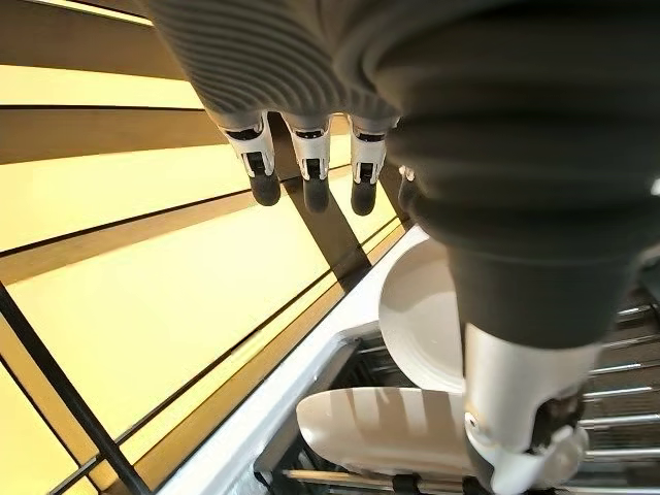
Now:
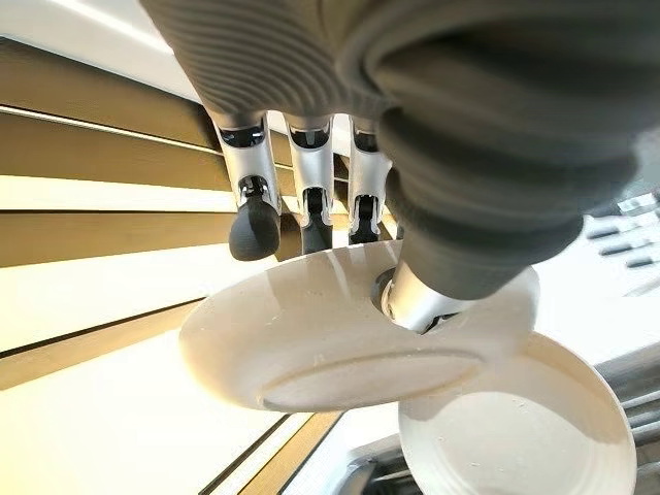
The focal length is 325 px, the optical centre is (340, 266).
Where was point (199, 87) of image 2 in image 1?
on the gripper
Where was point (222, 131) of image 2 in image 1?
on the gripper
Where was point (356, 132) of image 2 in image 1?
on the gripper
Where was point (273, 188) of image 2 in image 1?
moved
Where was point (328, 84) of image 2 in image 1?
on the gripper
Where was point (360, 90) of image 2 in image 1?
on the gripper
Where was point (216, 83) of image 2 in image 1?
on the gripper
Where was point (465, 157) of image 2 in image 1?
on the gripper
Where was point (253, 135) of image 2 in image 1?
on the gripper
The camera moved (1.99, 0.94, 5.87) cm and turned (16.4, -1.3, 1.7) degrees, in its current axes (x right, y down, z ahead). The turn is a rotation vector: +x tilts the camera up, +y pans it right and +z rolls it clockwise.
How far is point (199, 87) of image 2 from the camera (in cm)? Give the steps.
In image 1: it moves with the camera, so can't triangulate
Depth ≈ 8.6 cm
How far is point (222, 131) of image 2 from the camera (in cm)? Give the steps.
In image 1: it moves with the camera, so can't triangulate
Depth ≈ 11.4 cm
